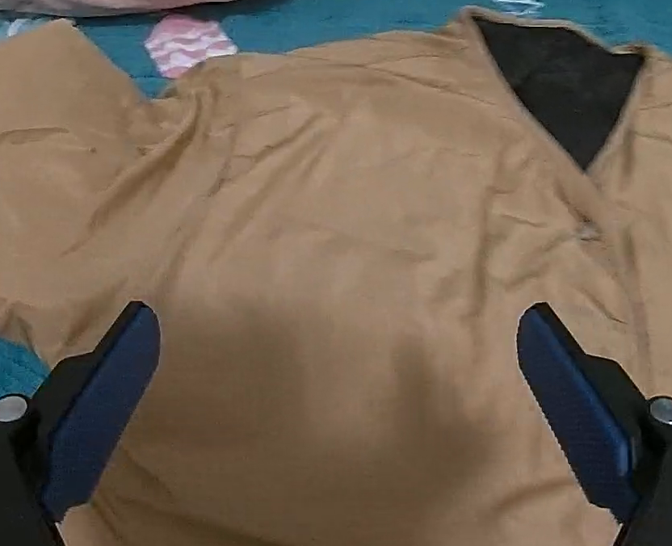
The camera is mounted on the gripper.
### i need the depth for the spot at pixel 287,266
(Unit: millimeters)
222

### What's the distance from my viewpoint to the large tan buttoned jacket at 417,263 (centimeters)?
22.6

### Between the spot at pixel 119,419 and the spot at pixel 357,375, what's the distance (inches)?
4.6

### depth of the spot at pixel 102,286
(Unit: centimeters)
19.1

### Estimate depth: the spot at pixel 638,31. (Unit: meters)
0.325

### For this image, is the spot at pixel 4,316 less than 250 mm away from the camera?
yes

